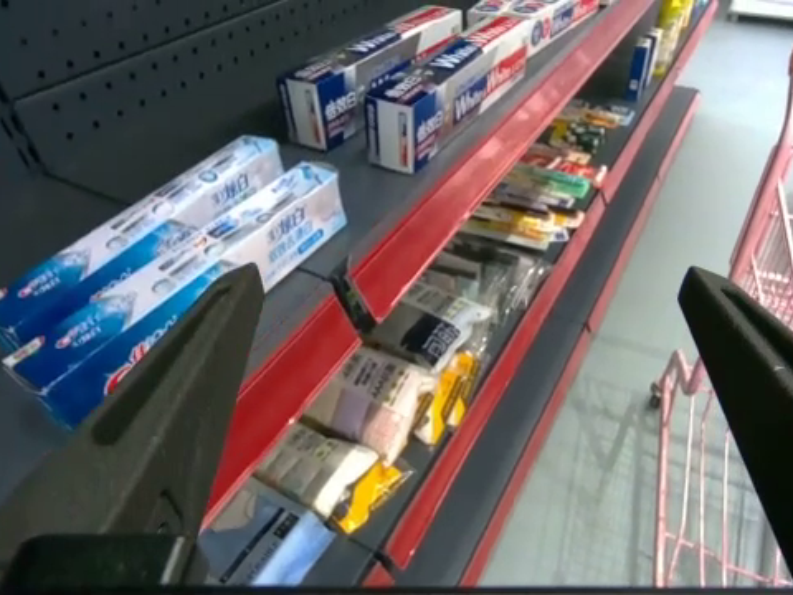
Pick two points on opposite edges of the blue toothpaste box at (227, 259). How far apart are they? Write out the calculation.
Actual size ≈ 19.4 cm
Edges: (38, 393), (336, 183)
Apparent size = √((336 − 38)² + (393 − 183)²) = 365 px
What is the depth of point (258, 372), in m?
0.289
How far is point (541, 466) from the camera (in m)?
1.270
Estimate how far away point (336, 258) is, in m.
0.350
